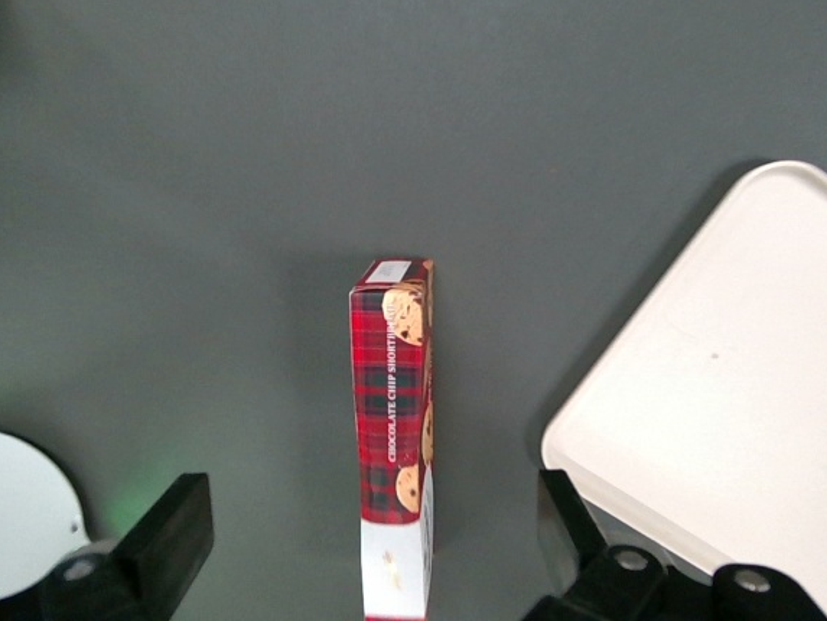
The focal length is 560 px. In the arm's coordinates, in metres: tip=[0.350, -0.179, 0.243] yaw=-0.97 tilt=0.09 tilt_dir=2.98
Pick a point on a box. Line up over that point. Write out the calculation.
Box: at (393, 418)
Where the gripper would land: (401, 335)
Error right in the picture ~ -0.005 m
Error up in the picture ~ -0.048 m
Picture right, in the arm's axes = (cos(yaw), sin(yaw)) = (cos(-0.97), sin(-0.97)) = (0.565, -0.825)
Picture up, in the arm's axes = (-sin(yaw), cos(yaw)) = (0.825, 0.565)
Move = error right * picture right + error up * picture up = -0.005 * (0.565, -0.825) + (-0.048) * (0.825, 0.565) = (-0.042, -0.023) m
Target = tip + move = (0.350, -0.179) + (-0.042, -0.023) = (0.308, -0.202) m
Distance to move = sqrt((-0.042)**2 + (-0.023)**2) = 0.048 m
Already lined up (within 0.02 m)? 0.048 >= 0.02, so no
